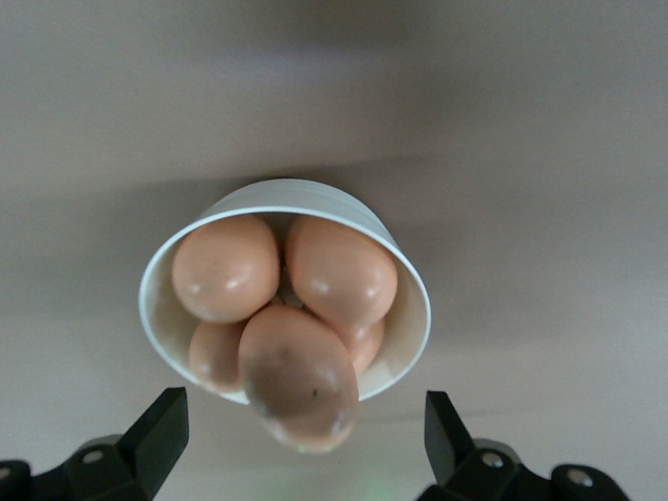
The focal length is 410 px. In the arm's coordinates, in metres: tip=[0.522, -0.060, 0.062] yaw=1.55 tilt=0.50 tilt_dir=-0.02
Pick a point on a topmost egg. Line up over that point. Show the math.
Topmost egg: pixel (296, 376)
Spot straight below the gripper: (310, 399)
Gap right in the picture ≈ -0.004 m
Gap up in the picture ≈ 0.025 m
Picture right, in the arm's axes = (cos(yaw), sin(yaw)) = (cos(1.55), sin(1.55)) = (0.021, 1.000)
Picture up, in the arm's axes = (-sin(yaw), cos(yaw)) = (-1.000, 0.021)
Move = gap right × picture right + gap up × picture up = -0.004 × (0.021, 1.000) + 0.025 × (-1.000, 0.021) = (-0.025, -0.003) m
New position = tip + move = (0.522, -0.060) + (-0.025, -0.003) = (0.497, -0.063) m
Length of the move = √((-0.025)² + (-0.003)²) = 0.025 m
Lined up before the move (within 0.02 m)? 0.025 ≥ 0.02, so no
